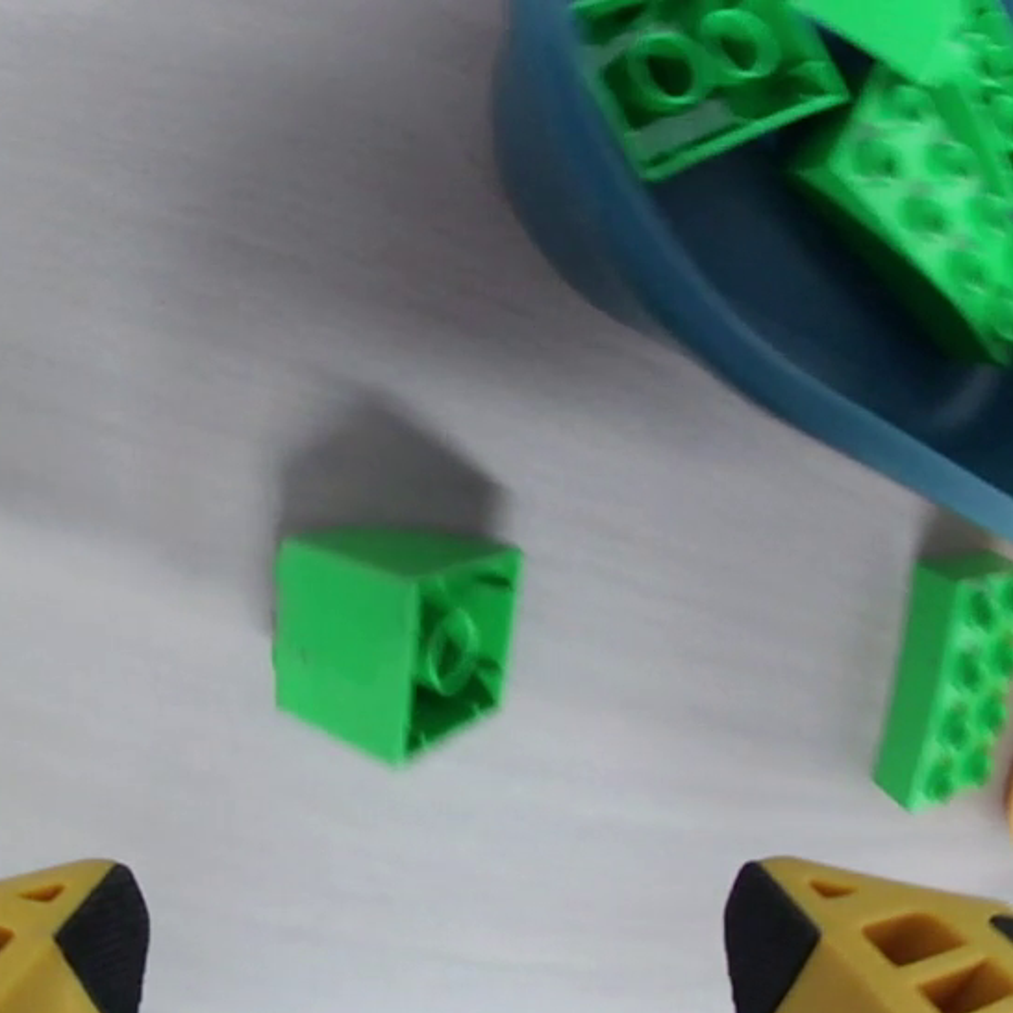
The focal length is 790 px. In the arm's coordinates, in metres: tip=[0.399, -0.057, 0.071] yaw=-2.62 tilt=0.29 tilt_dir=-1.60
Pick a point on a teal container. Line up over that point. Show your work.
Teal container: pixel (684, 315)
Where the gripper would land: (371, 722)
Offset right in the image ≈ 0.025 m
Offset up in the image ≈ 0.074 m
Image right, in the arm's axes = (cos(yaw), sin(yaw)) = (cos(-2.62), sin(-2.62)) = (-0.867, -0.498)
Image up, in the arm's axes = (-sin(yaw), cos(yaw)) = (0.498, -0.867)
Move = offset right × image right + offset up × image up = 0.025 × (-0.867, -0.498) + 0.074 × (0.498, -0.867) = (0.015, -0.077) m
Target = tip + move = (0.399, -0.057) + (0.015, -0.077) = (0.414, -0.134) m
Distance to move = √(0.015² + (-0.077)²) = 0.078 m
Lined up before moving (within 0.02 m)? 0.078 ≥ 0.02, so no
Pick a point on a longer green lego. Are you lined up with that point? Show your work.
Longer green lego: pixel (956, 680)
Where the gripper would land: (371, 722)
Offset right in the image ≈ 0.137 m
Offset up in the image ≈ 0.004 m
Image right, in the arm's axes = (cos(yaw), sin(yaw)) = (cos(-2.62), sin(-2.62)) = (-0.867, -0.498)
Image up, in the arm's axes = (-sin(yaw), cos(yaw)) = (0.498, -0.867)
Move = offset right × image right + offset up × image up = 0.137 × (-0.867, -0.498) + 0.004 × (0.498, -0.867) = (-0.117, -0.072) m
Target = tip + move = (0.399, -0.057) + (-0.117, -0.072) = (0.282, -0.129) m
Distance to move = √((-0.117)² + (-0.072)²) = 0.137 m
Lined up (within 0.02 m)? 0.137 ≥ 0.02, so no
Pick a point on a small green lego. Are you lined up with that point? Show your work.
Small green lego: pixel (397, 643)
Where the gripper would land: (371, 722)
Offset right in the image ≈ 0.001 m
Offset up in the image ≈ 0.027 m
Image right, in the arm's axes = (cos(yaw), sin(yaw)) = (cos(-2.62), sin(-2.62)) = (-0.867, -0.498)
Image up, in the arm's axes = (-sin(yaw), cos(yaw)) = (0.498, -0.867)
Move = offset right × image right + offset up × image up = 0.001 × (-0.867, -0.498) + 0.027 × (0.498, -0.867) = (0.013, -0.024) m
Target = tip + move = (0.399, -0.057) + (0.013, -0.024) = (0.412, -0.081) m
Distance to move = √(0.013² + (-0.024)²) = 0.027 m
Lined up (within 0.02 m)? 0.027 ≥ 0.02, so no
